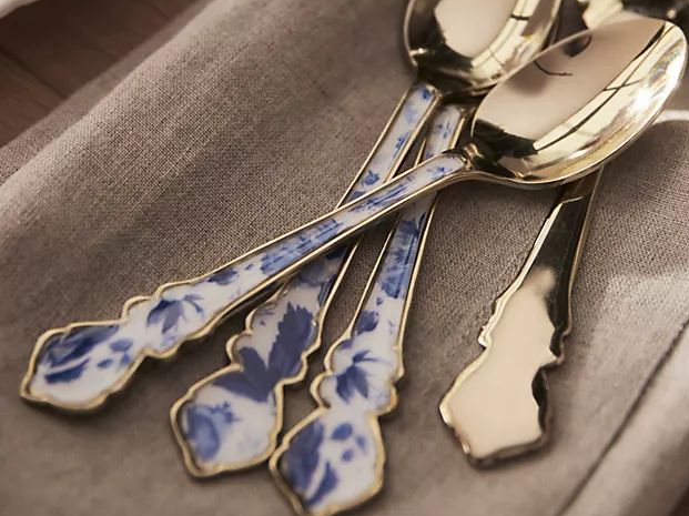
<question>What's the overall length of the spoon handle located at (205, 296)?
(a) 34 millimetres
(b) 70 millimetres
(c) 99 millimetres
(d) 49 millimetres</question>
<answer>c</answer>
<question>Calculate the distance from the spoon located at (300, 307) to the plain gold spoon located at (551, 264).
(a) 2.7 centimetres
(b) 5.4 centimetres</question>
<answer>b</answer>
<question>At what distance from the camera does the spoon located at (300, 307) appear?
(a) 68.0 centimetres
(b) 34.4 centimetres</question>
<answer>b</answer>
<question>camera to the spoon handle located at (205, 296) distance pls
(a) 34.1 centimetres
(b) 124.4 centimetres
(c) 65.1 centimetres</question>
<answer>a</answer>
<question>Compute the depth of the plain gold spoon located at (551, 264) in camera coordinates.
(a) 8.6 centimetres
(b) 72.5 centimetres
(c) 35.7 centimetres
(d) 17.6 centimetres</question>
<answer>c</answer>
